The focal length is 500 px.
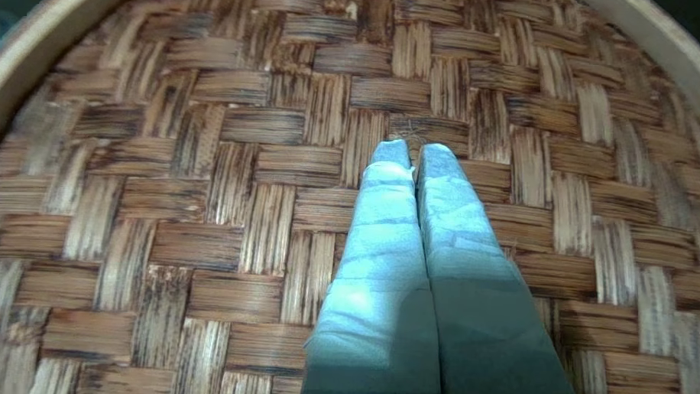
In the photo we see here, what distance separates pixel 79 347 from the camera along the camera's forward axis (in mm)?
143

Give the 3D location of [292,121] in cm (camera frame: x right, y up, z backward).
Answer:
(-1.9, 2.5, -16.5)

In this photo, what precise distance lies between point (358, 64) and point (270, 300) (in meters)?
0.09

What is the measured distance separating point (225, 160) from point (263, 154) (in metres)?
0.01

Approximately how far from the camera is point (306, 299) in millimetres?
142

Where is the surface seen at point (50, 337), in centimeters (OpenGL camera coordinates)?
(-8.3, -3.9, -14.3)

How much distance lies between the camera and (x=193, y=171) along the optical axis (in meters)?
0.16

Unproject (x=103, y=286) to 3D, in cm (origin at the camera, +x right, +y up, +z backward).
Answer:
(-7.2, -2.6, -14.9)

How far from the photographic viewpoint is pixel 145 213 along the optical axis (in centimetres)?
15.7

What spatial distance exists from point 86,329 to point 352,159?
3.57 inches

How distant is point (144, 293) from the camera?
0.15m

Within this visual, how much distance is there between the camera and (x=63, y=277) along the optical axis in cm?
14.6

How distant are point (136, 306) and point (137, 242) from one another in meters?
0.02

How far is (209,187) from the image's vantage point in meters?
0.16

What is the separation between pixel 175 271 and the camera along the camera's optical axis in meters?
0.15

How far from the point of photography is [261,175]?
0.16 metres
